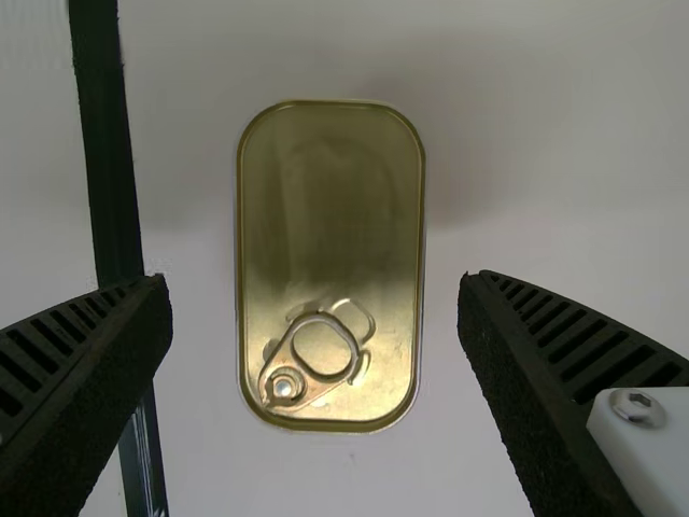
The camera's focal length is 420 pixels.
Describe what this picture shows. A gold-coloured rectangular tin with a ring pull sits on a white surface between two black ribbed gripper fingers, with a dark strip running along the left side.
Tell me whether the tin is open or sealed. The tin is sealed, with its ring pull still lying against the lid.
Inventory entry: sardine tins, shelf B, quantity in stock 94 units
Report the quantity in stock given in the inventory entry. 94 units
Find the distance between the tin at (329, 215) and pixel (464, 493). Answer in centimeters. about 14.3 centimeters
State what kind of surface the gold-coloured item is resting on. It is resting on a plain white surface.
